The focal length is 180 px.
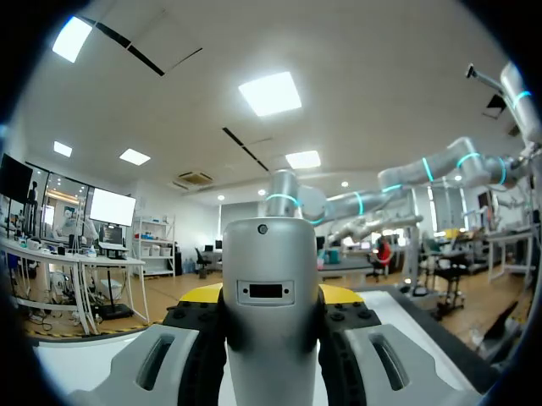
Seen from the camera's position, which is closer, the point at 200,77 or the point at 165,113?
the point at 200,77

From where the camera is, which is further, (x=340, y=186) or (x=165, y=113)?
(x=340, y=186)

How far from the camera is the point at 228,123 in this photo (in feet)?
7.68

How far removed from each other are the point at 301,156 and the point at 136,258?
14.920 ft

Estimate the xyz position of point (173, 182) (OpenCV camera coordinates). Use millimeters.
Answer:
(-2769, -730, 4286)

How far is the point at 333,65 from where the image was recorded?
1362 mm

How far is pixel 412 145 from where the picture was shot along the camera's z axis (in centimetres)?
255.5

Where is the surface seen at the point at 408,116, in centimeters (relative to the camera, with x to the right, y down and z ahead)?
(201.6, -140.5, 187.6)

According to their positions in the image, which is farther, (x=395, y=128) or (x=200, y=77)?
(x=395, y=128)

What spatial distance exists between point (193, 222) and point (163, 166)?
8.422 ft

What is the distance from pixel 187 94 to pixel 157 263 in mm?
4327

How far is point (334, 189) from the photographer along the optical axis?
493.2 cm

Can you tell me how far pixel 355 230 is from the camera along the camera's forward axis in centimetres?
168.7

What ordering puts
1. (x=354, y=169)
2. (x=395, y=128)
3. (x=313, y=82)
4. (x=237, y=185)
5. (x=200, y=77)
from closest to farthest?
1. (x=200, y=77)
2. (x=313, y=82)
3. (x=395, y=128)
4. (x=354, y=169)
5. (x=237, y=185)

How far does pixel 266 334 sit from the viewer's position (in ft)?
0.23

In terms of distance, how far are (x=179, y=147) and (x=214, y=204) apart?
139.73 inches

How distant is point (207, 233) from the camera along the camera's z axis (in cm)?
598.2

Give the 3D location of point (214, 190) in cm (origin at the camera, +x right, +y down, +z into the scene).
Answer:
(-172.4, -52.4, 490.9)

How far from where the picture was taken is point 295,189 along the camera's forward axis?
1.971ft

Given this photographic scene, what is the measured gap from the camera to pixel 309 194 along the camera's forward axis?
0.60 meters

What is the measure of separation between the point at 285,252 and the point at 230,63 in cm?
201.4

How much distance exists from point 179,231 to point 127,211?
3589 millimetres

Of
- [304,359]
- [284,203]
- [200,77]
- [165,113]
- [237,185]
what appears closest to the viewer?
[304,359]
